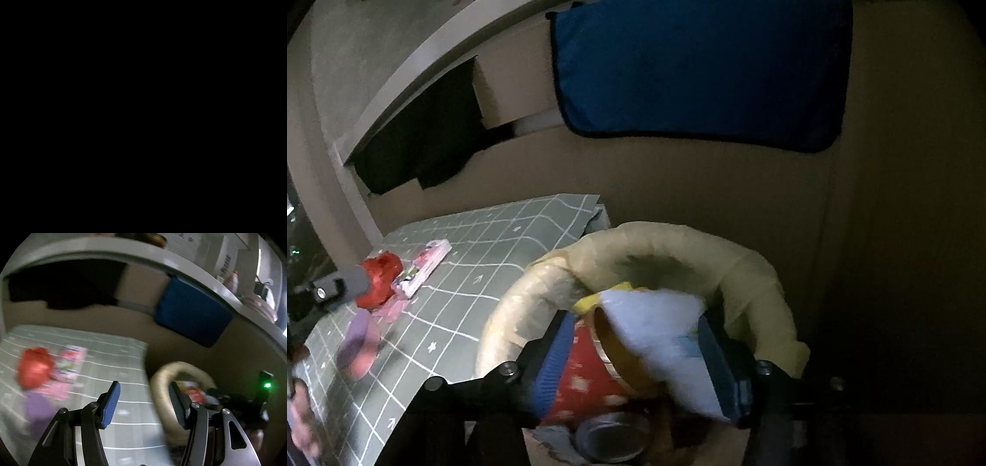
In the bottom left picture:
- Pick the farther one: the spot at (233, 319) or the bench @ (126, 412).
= spot at (233, 319)
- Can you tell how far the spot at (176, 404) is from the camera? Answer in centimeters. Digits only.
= 8.7
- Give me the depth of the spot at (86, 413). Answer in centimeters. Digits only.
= 6.2
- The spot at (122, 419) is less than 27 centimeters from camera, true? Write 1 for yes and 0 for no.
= 1
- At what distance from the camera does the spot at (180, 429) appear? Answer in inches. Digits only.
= 7.0
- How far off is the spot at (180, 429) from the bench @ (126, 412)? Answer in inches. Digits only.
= 4.7
